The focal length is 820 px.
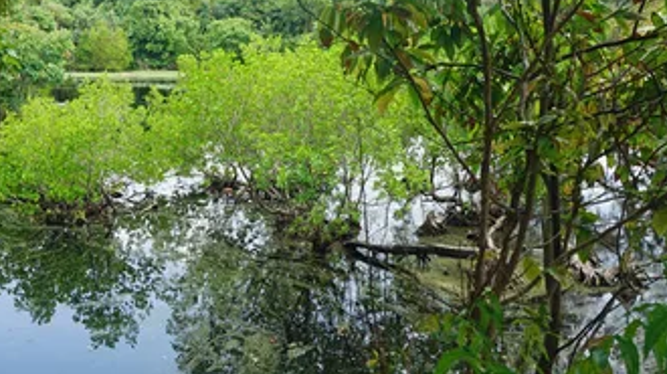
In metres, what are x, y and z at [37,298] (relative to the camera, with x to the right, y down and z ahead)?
(-2.97, 1.11, 8.01)

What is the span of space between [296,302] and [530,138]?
637cm

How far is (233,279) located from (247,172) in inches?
184

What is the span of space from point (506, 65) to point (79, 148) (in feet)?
29.8

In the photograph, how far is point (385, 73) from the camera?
1.76 metres

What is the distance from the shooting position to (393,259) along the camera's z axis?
9436mm

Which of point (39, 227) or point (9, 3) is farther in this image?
point (39, 227)

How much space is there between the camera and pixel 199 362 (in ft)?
21.3

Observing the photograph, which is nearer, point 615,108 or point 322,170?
point 615,108

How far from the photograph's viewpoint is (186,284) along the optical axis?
8.59 meters

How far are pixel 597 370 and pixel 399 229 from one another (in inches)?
386

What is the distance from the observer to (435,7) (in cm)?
186

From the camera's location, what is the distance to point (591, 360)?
43.6 inches

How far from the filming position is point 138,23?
1367 inches

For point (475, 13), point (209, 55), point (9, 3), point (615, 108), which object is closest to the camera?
point (475, 13)

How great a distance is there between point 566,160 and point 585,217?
18 centimetres

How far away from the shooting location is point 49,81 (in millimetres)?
21084

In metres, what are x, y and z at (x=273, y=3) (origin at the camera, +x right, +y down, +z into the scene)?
(-2.52, -7.68, 34.57)

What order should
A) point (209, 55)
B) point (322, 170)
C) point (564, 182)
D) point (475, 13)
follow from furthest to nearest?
point (209, 55)
point (322, 170)
point (564, 182)
point (475, 13)

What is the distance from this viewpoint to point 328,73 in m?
9.53

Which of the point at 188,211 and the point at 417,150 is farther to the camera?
the point at 188,211

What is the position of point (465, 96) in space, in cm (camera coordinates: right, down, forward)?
(35, -24, 221)

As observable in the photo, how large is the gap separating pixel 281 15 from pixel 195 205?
65.6 ft
